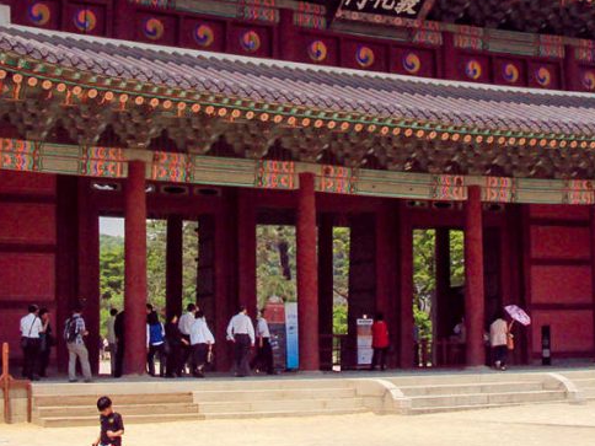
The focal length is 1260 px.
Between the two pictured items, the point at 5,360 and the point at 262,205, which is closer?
the point at 5,360

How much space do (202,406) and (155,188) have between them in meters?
6.47

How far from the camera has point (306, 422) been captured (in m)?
18.7

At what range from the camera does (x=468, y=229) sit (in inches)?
962

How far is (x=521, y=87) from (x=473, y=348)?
19.7 ft

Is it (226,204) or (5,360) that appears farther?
(226,204)

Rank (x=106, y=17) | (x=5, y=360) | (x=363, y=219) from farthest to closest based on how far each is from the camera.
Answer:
(x=363, y=219) → (x=106, y=17) → (x=5, y=360)

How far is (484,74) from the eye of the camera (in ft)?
86.6

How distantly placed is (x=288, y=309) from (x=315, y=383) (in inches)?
360

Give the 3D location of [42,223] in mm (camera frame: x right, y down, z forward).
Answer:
(-4435, 0, 21703)

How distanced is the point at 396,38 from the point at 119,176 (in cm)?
732

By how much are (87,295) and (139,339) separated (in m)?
2.21

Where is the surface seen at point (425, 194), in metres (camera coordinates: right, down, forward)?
(2.50, -0.55, 24.55)

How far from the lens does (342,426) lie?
58.7 feet

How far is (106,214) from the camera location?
25657 millimetres

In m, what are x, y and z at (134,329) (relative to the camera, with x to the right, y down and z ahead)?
(-2.66, 1.74, 20.45)

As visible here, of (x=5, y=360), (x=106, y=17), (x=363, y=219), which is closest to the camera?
(x=5, y=360)

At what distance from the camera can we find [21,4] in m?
21.5

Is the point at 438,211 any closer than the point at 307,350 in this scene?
No

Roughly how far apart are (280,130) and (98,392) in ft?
19.4

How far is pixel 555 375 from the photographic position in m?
22.9

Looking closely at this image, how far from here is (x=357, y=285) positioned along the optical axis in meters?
27.0

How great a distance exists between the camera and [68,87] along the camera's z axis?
61.2 feet
